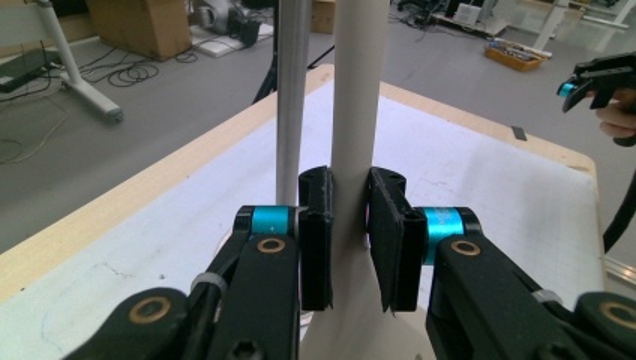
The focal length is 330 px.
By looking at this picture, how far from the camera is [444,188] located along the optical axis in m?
0.475

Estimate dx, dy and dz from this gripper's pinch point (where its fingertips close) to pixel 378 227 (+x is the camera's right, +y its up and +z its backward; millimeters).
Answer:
(8, -6, 20)

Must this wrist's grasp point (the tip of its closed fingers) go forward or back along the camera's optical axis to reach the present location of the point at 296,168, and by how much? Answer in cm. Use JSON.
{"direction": "forward", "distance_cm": 14.6}

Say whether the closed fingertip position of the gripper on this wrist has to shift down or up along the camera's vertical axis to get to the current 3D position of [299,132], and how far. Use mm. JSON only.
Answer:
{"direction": "up", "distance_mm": 41}

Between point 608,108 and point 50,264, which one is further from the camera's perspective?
point 608,108

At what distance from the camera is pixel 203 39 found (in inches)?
88.56

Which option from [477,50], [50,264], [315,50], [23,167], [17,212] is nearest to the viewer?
[50,264]

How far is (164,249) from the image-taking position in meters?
0.351

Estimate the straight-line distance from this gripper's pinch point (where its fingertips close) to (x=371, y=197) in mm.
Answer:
12

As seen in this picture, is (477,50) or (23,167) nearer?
(23,167)

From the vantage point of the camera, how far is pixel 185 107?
5.504 feet

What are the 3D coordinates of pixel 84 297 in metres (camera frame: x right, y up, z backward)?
(-0.220, -0.111, -0.304)

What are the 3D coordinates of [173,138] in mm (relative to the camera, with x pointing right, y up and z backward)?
(-662, 188, -1482)

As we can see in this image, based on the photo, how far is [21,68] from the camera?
1.710 metres

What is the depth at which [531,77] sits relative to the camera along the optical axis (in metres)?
2.588

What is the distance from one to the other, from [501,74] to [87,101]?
2.795m

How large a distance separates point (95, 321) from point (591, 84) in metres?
0.563

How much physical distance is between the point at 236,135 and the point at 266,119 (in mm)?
76

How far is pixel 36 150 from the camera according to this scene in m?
1.332

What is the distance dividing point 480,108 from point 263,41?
1.605 metres

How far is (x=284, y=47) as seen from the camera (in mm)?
196

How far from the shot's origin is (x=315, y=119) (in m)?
0.575

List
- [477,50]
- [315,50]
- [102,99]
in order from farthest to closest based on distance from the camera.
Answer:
[477,50], [315,50], [102,99]

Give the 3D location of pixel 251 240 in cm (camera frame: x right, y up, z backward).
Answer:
(-1.5, -1.3, -7.1)

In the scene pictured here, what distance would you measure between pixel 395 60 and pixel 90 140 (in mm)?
2076

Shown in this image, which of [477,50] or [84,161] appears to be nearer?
[84,161]

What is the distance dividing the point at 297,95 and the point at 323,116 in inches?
14.79
